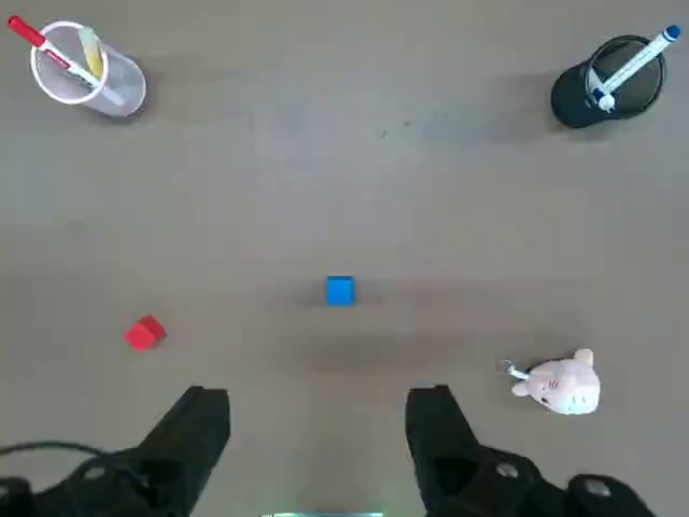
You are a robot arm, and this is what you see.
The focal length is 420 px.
Side to side, the width of the blue block @ (338,285) is about 4.0 cm.
